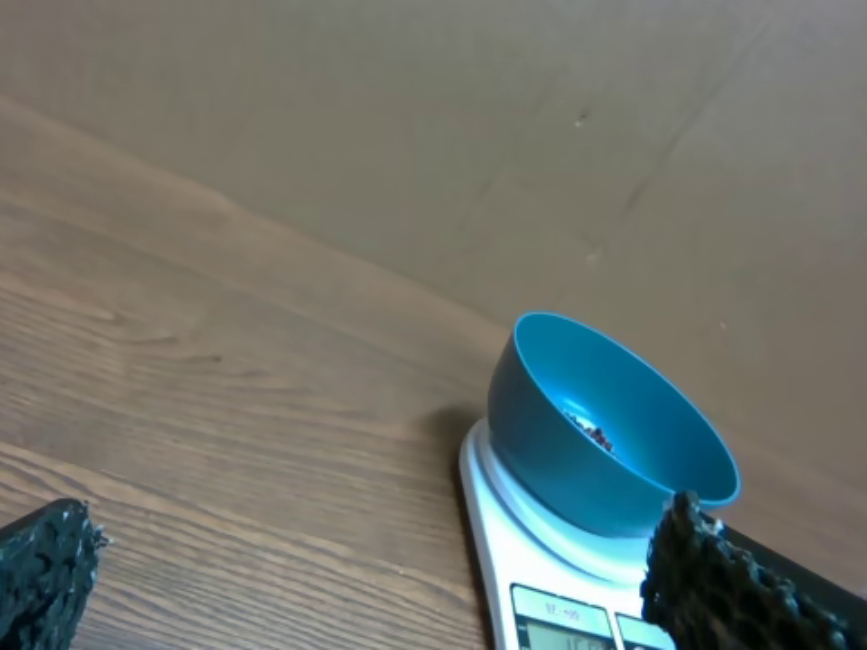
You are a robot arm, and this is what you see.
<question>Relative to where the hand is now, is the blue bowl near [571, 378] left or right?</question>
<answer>right</answer>
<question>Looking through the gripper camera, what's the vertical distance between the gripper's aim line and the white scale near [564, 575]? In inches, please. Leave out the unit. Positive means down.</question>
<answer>8.1</answer>
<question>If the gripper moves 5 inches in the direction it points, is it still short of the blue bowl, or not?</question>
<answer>Yes.</answer>
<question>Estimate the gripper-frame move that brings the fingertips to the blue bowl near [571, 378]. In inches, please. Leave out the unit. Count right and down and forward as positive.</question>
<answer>[5.7, 6.4, 12.6]</answer>
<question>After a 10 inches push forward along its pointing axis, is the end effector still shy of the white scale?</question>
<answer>No.</answer>
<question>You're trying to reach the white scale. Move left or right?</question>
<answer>right</answer>
